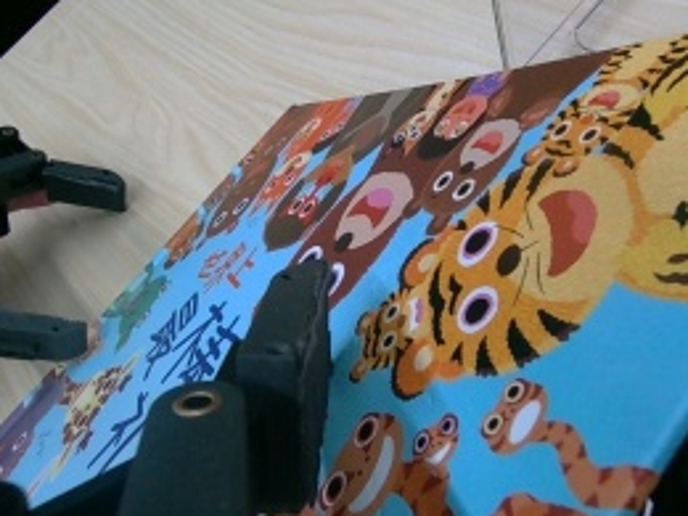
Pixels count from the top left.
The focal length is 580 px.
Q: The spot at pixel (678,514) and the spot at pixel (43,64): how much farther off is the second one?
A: ~37.7 cm
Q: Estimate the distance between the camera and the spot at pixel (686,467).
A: ~6.1 cm
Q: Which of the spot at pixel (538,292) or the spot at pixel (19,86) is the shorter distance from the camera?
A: The spot at pixel (538,292)
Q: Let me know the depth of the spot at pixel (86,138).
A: ~37.8 cm
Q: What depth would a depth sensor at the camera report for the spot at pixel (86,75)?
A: ~41.2 cm
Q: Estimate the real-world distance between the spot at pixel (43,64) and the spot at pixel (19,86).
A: ~2.3 cm
